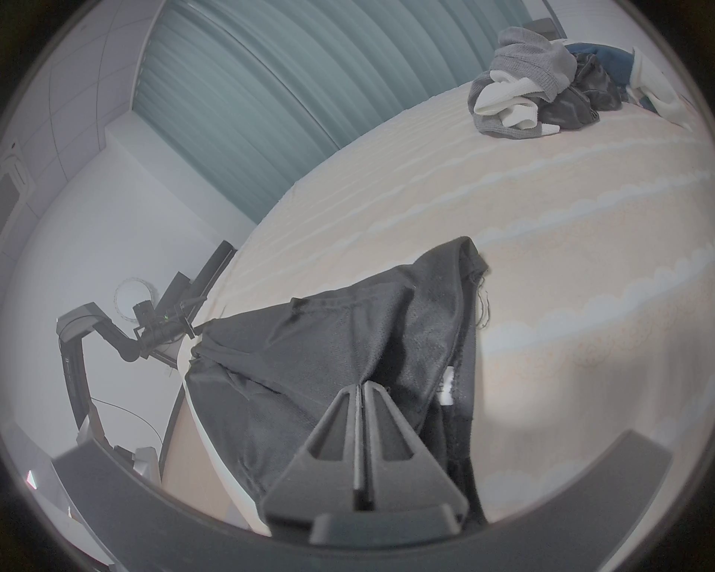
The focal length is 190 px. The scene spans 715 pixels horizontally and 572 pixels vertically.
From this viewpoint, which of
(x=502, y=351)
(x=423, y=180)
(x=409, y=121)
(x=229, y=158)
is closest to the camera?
(x=502, y=351)

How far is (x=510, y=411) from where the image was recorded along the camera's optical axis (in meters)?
0.068

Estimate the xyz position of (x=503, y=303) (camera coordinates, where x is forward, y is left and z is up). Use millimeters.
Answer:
(100, -88, -11)

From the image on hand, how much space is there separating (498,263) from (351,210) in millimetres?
251

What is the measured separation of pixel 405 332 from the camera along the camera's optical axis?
0.110 metres

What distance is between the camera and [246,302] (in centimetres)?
38.3

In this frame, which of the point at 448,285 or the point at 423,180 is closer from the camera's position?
the point at 448,285

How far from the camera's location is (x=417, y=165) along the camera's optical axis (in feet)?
0.887

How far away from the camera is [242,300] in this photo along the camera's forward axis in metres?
0.408

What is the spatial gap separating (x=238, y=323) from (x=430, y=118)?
671 mm

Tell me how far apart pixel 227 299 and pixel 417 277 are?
1.955ft

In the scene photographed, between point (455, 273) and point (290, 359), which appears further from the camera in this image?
point (290, 359)

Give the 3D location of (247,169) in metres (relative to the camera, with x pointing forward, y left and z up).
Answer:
(1.679, 1.158, 1.215)

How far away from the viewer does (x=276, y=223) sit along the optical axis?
2.305 feet

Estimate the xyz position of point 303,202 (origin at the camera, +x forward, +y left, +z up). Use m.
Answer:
(0.602, 0.179, 0.276)

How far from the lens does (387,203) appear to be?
25.2 centimetres

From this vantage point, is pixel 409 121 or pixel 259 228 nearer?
pixel 409 121

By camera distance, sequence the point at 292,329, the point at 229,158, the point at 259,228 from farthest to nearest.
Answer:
the point at 229,158
the point at 259,228
the point at 292,329

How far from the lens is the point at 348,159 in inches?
24.99

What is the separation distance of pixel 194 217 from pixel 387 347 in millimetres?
2677

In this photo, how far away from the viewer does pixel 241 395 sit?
176 millimetres

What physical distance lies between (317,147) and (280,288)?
1.599 metres

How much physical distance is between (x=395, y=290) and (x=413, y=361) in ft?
0.152
